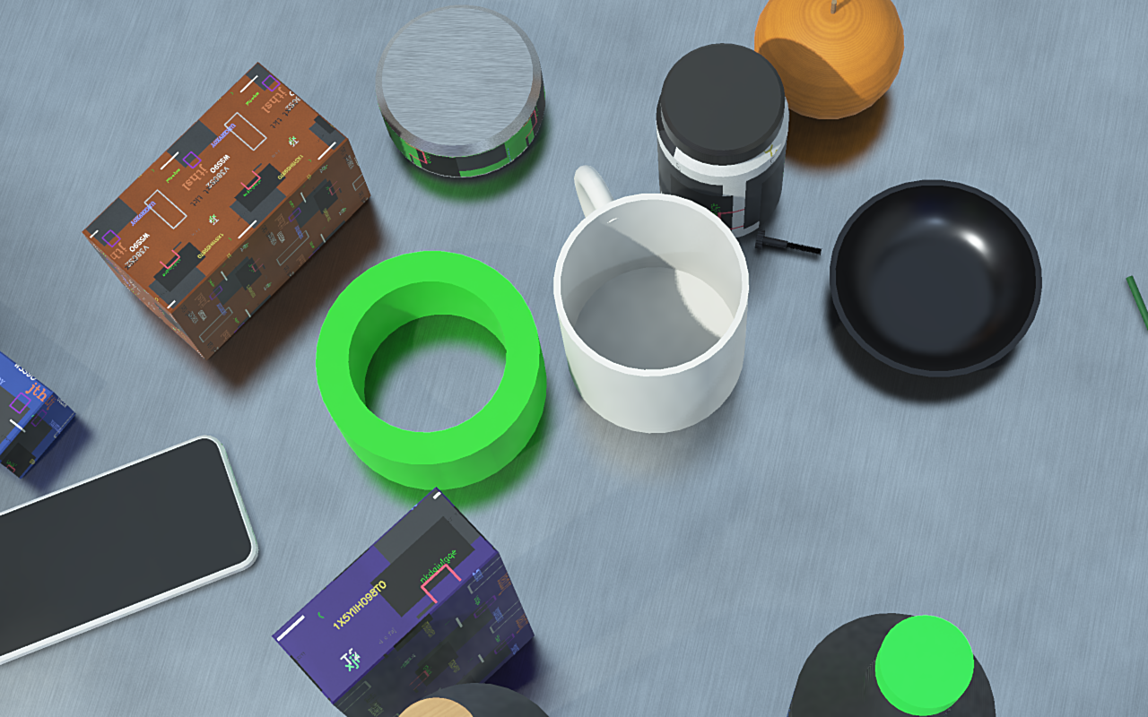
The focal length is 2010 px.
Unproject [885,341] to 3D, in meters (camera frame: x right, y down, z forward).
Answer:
(0.153, -0.008, 0.987)

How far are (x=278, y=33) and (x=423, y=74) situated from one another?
101mm

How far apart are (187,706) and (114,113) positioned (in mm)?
318

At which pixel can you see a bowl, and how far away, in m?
(935, 278), 1.001 m

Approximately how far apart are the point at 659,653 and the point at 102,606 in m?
0.269

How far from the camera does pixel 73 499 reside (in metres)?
0.988

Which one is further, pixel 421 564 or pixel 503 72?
pixel 503 72

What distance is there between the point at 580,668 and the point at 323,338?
0.656 feet

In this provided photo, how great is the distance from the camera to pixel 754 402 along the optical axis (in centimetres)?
99.1

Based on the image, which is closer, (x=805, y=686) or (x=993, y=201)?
(x=805, y=686)

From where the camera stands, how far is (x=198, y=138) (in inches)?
38.32

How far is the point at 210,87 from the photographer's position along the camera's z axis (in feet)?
3.487

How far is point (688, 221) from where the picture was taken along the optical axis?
3.097ft

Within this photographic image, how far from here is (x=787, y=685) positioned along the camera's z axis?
94.7 centimetres

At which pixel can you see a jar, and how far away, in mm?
(724,133), 922 mm

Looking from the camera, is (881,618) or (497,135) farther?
(497,135)

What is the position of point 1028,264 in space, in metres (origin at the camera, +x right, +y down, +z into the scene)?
(0.222, -0.046, 0.984)

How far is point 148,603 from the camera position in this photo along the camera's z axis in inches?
38.21

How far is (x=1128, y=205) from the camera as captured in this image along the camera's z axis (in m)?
1.011
